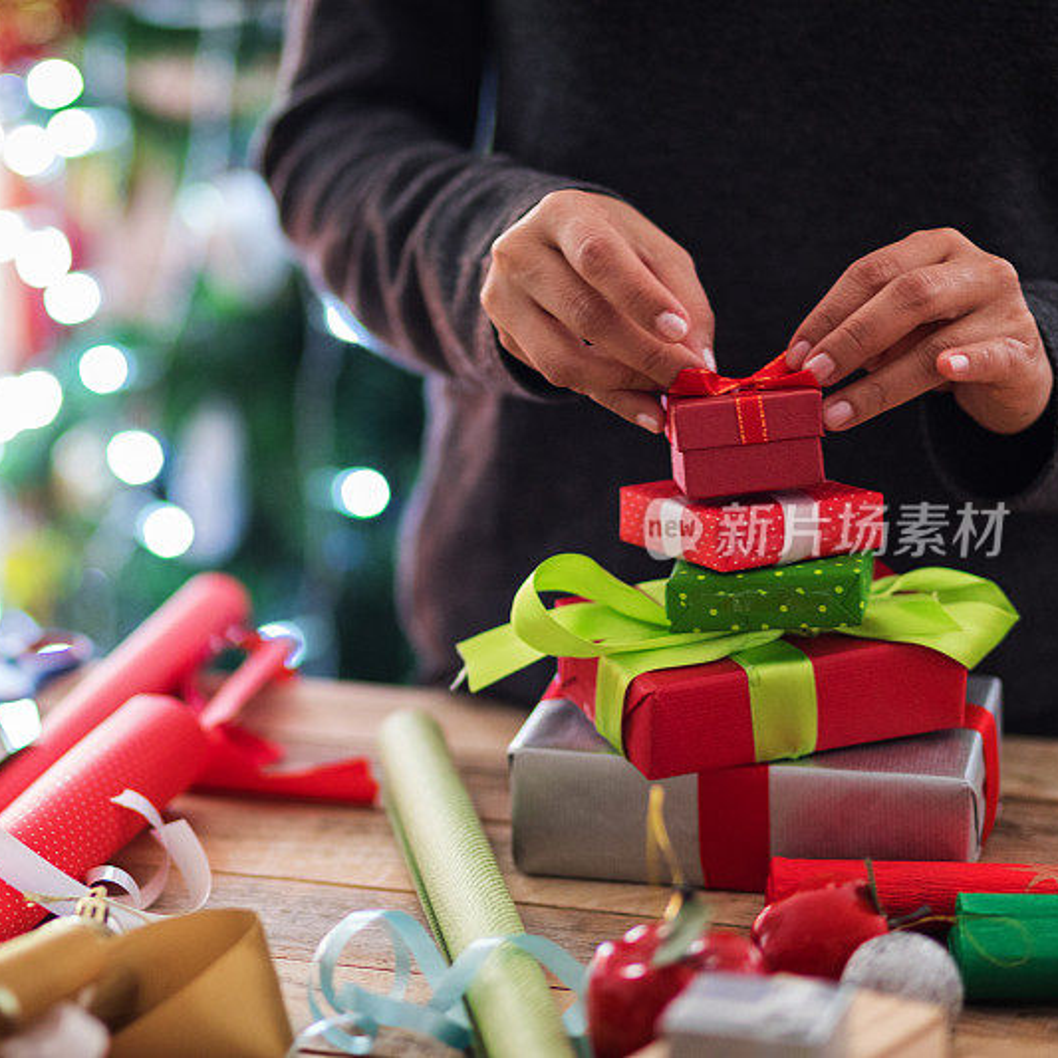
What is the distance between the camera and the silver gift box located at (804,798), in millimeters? About 822 mm.
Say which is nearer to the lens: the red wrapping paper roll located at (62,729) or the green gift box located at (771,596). The green gift box.
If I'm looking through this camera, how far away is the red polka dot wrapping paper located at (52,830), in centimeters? About 83.7 cm.
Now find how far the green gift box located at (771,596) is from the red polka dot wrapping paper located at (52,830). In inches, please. About 11.3 in.
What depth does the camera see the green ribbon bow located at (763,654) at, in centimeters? About 83.0 cm.
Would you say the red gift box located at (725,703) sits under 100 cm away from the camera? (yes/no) Yes.
